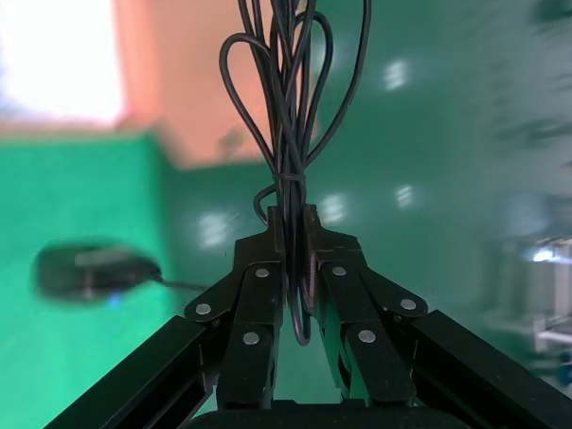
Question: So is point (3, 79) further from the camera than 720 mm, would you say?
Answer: No.

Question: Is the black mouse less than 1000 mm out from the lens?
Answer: Yes.

